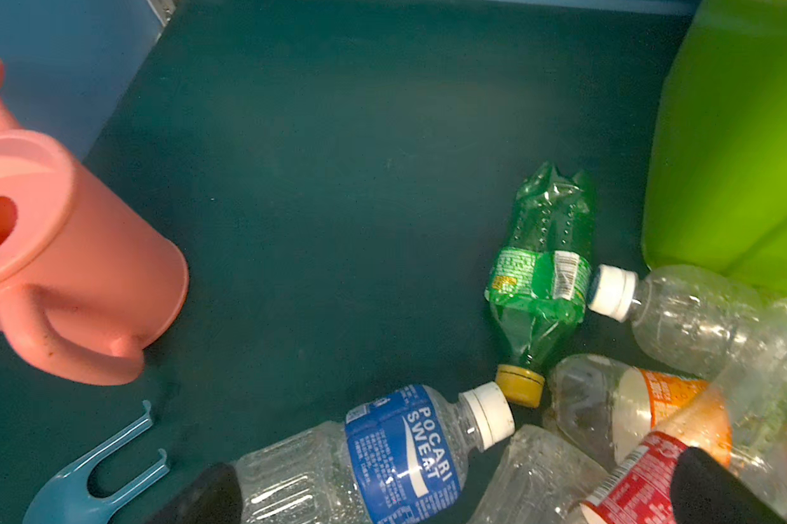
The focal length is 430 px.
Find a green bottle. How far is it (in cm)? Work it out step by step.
Location: (540, 275)
Edges: (492, 271), (585, 298)
Size in the image = √((585 − 492)² + (298 − 271)²) = 97 px
Real size ≈ 6.3 cm
Distance from the camera = focal length × real size / size in the image = 430 × 6.3 / 97 = 27.9 cm
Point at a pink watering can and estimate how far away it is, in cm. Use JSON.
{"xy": [98, 286], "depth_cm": 24.6}
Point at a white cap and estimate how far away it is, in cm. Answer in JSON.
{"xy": [484, 400], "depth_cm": 24.5}
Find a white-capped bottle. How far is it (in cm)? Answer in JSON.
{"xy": [336, 487], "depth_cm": 21.1}
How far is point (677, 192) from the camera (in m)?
0.28
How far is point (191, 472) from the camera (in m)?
0.27
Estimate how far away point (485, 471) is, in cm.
26.7
